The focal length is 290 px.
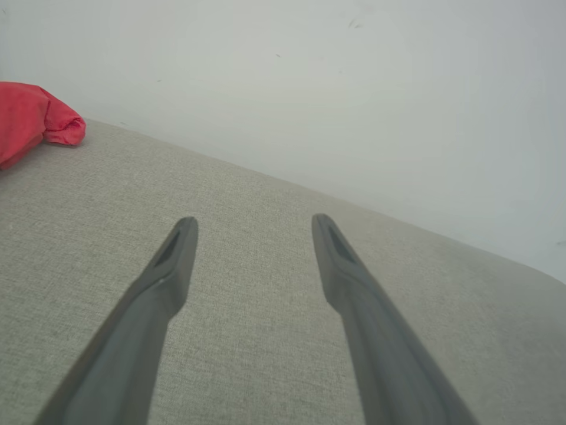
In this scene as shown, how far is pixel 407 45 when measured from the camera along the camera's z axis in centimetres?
51.9

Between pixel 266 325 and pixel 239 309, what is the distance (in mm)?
25

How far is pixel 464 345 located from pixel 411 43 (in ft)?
1.62

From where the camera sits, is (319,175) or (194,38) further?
(319,175)

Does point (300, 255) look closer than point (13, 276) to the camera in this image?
No

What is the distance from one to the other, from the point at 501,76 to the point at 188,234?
0.69m

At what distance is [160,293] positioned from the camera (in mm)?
75

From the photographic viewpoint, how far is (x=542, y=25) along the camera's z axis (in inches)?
19.74

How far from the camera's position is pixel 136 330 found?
0.211 feet

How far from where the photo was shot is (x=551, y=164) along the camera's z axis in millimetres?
646

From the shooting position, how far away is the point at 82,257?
0.22 m

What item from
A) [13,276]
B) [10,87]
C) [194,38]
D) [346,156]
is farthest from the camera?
[346,156]

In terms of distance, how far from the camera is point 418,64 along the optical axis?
21.11 inches

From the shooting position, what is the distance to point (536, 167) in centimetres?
65.0

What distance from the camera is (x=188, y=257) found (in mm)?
92

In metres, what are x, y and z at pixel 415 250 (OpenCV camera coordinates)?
(0.193, 0.056, 0.434)

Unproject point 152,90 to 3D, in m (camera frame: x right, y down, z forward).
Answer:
(-0.264, -0.247, 0.563)

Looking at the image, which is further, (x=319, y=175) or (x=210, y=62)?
(x=319, y=175)

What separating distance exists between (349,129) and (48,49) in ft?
2.04

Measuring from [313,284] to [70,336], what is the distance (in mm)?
204

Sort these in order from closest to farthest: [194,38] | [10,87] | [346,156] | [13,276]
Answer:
[13,276] < [10,87] < [194,38] < [346,156]

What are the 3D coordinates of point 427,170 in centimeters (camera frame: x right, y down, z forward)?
(31.7, -9.3, 65.1)

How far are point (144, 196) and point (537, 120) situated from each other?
0.75m
